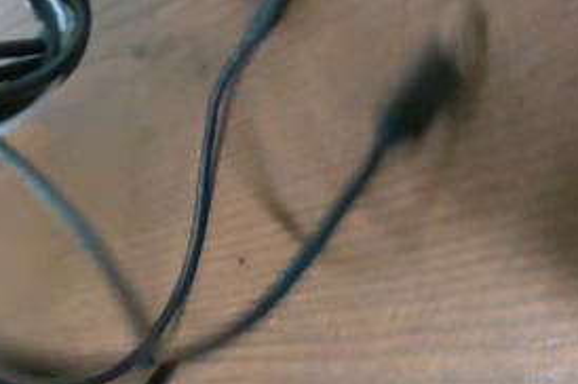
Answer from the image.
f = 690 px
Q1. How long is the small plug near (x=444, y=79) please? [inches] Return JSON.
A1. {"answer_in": 1.6}

